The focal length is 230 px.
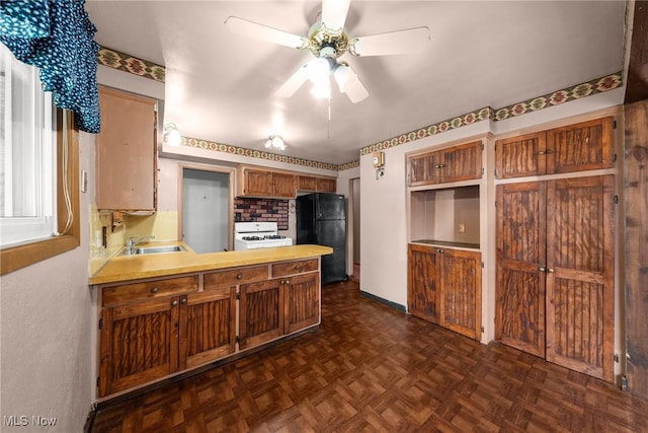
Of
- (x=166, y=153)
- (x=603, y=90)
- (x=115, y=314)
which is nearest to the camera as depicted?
(x=115, y=314)

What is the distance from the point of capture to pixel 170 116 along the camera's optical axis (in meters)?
2.54

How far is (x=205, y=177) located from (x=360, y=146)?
2931 millimetres

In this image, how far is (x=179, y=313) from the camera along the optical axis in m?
1.66

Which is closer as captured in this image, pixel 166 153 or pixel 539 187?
pixel 539 187

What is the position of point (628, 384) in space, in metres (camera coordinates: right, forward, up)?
(2.18, 1.62, -1.21)

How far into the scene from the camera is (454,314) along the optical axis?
2.52 m

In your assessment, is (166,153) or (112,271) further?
(166,153)

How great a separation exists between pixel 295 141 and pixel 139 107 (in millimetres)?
1944

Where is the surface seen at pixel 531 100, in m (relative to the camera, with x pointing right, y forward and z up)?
(1.97, 2.14, 1.10)

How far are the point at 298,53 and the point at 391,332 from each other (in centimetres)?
273

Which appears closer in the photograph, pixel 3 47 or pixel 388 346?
pixel 3 47

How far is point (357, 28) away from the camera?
4.34 ft

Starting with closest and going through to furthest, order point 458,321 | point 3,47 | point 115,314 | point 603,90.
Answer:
1. point 3,47
2. point 115,314
3. point 603,90
4. point 458,321

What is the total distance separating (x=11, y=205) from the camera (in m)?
0.69

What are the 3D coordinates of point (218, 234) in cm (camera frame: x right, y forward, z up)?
(-202, 431, -35)

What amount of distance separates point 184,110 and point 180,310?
200 cm

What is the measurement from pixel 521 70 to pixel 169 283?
3057mm

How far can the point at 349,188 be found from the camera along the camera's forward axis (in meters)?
4.75

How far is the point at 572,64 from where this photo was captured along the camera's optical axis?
1645 mm

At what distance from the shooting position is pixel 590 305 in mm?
1832

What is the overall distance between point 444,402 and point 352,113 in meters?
2.62

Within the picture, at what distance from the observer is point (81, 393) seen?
117cm
